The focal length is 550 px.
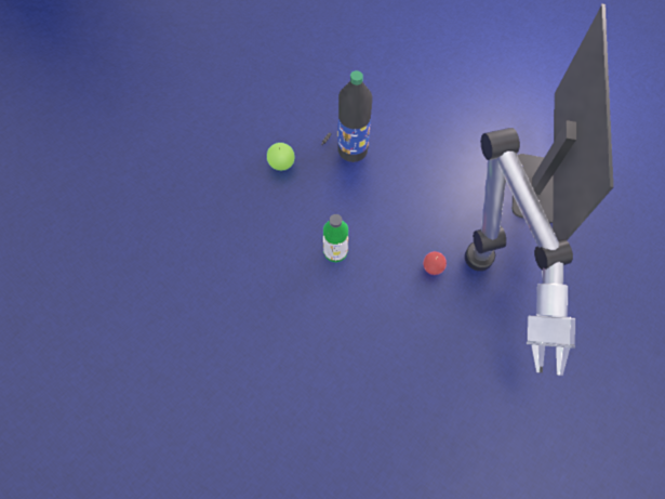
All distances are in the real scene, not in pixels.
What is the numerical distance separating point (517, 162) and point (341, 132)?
1.724 ft

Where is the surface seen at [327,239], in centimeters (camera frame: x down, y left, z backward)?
(-2.4, 1.1, -136.5)

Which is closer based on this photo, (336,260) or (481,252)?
(481,252)

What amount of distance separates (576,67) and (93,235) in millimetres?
1344

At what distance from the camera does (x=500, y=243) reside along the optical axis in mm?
1339

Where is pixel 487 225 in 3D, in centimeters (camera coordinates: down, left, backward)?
(-5.8, -37.8, -131.1)

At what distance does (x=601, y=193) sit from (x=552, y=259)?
0.624ft

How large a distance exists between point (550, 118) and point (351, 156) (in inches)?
25.92

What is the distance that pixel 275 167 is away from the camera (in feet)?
5.10

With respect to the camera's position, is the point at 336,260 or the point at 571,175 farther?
the point at 336,260

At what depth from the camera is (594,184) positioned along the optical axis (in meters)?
1.14

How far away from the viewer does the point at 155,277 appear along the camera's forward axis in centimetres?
145.7

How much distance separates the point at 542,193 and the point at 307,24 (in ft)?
3.10

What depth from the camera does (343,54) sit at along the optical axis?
177.5 cm

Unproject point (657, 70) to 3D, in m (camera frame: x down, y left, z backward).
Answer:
(-0.610, -1.110, -1.761)

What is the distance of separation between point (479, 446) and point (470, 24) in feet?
4.49

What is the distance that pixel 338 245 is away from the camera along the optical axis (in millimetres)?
1376

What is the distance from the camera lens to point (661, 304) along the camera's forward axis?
4.635 ft

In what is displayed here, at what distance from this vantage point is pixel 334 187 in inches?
61.70

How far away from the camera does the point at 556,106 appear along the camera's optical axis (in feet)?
5.00
